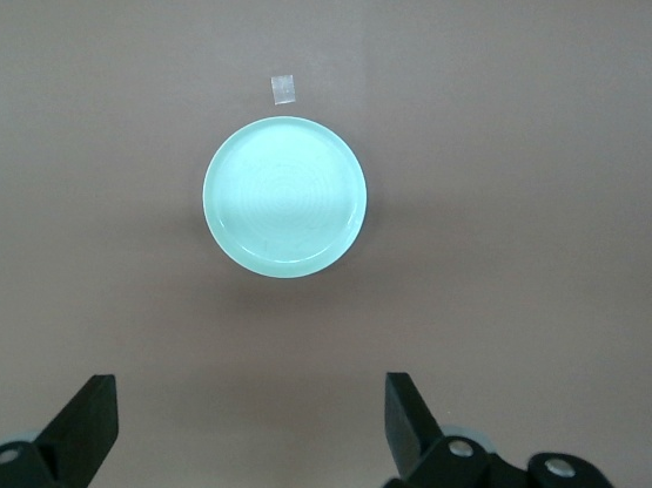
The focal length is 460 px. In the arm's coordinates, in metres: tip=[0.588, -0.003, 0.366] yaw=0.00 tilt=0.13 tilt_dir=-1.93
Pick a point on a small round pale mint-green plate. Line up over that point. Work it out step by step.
Small round pale mint-green plate: pixel (284, 191)
Going straight down, the gripper lands at: (284, 199)
Offset right in the image ~ 0.000 m
Offset up in the image ~ 0.009 m
Image right, in the arm's axes = (cos(yaw), sin(yaw)) = (cos(0.00), sin(0.00)) = (1.000, 0.000)
Image up, in the arm's axes = (-sin(yaw), cos(yaw)) = (0.000, 1.000)
Move = offset right * image right + offset up * image up = 0.000 * (1.000, 0.000) + 0.009 * (0.000, 1.000) = (0.000, 0.009) m
New position = tip + move = (0.588, -0.003) + (0.000, 0.009) = (0.588, 0.006) m
Length of the move = sqrt(0.000**2 + 0.009**2) = 0.009 m
Already lined up (within 0.02 m)? 0.009 < 0.02, so yes
